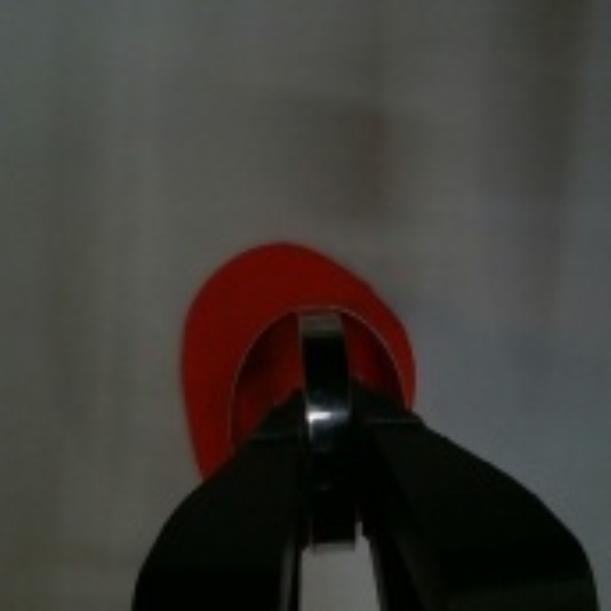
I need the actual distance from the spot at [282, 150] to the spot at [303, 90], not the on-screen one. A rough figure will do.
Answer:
roughly 2 centimeters
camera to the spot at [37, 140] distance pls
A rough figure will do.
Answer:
roughly 21 centimeters
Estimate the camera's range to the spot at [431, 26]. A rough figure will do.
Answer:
roughly 22 centimeters
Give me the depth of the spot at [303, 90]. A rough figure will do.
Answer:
roughly 22 centimeters
